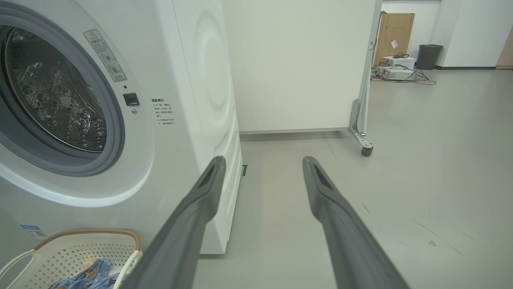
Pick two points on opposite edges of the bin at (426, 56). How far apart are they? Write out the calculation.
True size ≈ 21.9 cm
Endpoints: (418, 55), (437, 58)
Size in the image = √((437 - 418)² + (58 - 55)²) = 19 px
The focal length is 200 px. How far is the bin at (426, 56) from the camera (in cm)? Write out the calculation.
Distance = focal length · true size / size in the image = 200 · 21.9 / 19 = 230.5 cm
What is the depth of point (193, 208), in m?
0.08
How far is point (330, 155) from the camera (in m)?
1.00
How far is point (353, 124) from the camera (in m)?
1.06
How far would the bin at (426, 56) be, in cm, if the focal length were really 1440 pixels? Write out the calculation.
Distance = focal length · true size / size in the image = 1440 · 21.9 / 19 = 1659.8 cm
